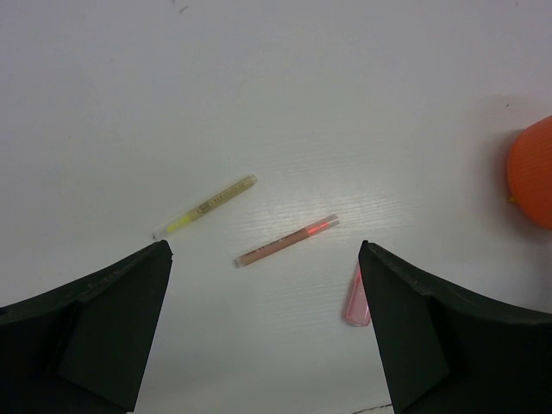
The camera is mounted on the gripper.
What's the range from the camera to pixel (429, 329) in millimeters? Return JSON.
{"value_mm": 83}
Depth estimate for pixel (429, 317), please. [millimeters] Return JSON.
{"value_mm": 83}
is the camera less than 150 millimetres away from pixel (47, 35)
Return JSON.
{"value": false}
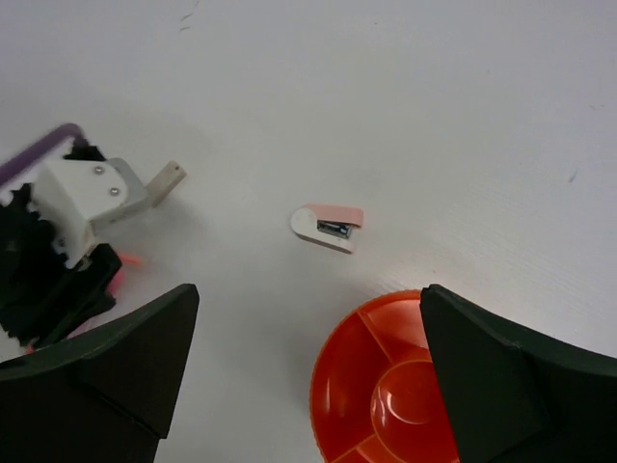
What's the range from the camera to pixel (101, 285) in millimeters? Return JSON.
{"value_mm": 276}
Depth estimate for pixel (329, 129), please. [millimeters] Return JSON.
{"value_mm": 406}
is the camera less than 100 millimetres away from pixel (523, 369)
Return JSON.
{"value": true}
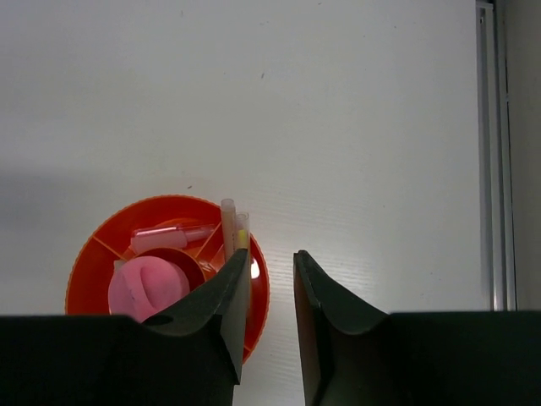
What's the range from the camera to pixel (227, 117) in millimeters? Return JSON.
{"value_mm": 386}
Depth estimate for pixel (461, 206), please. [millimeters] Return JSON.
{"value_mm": 379}
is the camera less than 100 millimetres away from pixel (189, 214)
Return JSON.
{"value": false}
